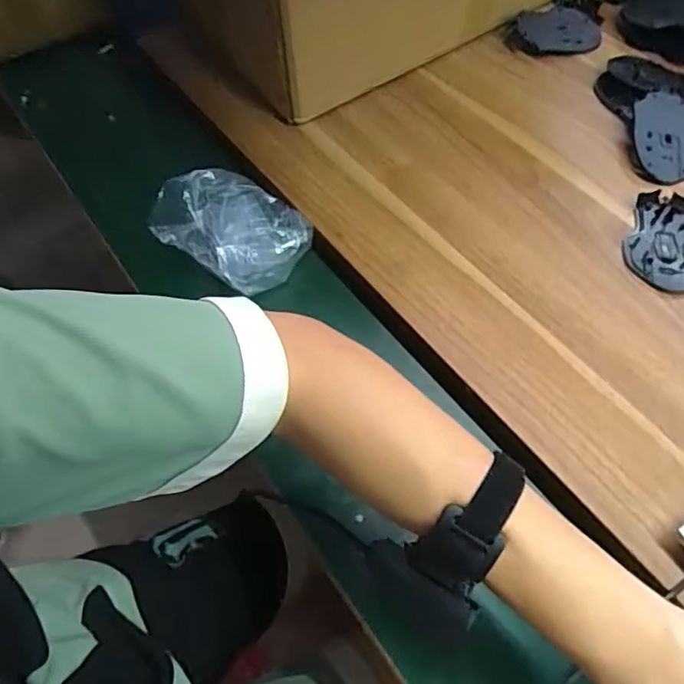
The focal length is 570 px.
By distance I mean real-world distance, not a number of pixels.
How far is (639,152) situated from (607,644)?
51.4 cm

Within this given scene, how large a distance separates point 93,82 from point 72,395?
616 millimetres

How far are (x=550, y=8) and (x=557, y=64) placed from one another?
99mm

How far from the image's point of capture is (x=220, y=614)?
0.595m

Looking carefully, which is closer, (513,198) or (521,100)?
(513,198)

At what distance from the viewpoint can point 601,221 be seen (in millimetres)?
568

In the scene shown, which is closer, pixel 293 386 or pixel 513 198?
pixel 293 386

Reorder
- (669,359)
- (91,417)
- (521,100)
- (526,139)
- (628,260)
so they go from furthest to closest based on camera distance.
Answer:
(521,100) → (526,139) → (628,260) → (669,359) → (91,417)

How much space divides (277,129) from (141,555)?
0.489 metres

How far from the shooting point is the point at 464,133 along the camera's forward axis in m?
0.629

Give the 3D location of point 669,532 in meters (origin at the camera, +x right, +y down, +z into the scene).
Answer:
(0.239, 0.139, 0.419)

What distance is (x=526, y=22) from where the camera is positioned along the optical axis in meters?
0.729

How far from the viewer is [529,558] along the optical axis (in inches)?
11.53

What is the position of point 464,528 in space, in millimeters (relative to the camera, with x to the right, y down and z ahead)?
(64, 97, 299)

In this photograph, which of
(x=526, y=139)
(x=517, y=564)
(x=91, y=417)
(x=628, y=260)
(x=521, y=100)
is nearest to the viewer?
(x=91, y=417)

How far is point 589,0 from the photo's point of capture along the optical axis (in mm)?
785

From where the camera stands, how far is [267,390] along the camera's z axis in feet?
0.991

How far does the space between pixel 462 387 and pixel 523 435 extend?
0.064m

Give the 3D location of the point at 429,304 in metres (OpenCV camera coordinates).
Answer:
(0.081, -0.035, 0.528)

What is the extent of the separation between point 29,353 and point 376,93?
563mm

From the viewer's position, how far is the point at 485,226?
22.50 inches

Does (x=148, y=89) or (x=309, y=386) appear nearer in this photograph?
(x=309, y=386)

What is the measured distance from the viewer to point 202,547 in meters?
0.608
